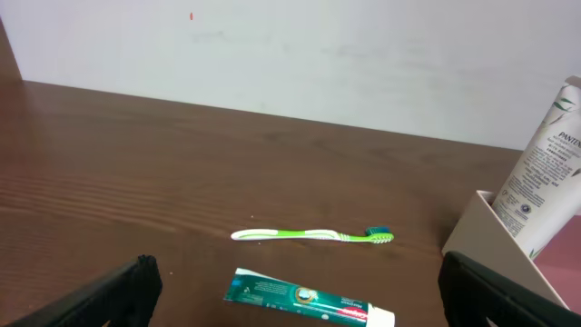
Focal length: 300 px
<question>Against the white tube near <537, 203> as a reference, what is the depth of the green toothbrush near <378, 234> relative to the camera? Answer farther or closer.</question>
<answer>Farther</answer>
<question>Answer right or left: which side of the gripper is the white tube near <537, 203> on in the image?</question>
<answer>Right</answer>
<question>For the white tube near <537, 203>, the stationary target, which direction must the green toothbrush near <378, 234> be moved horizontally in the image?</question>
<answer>Right</answer>
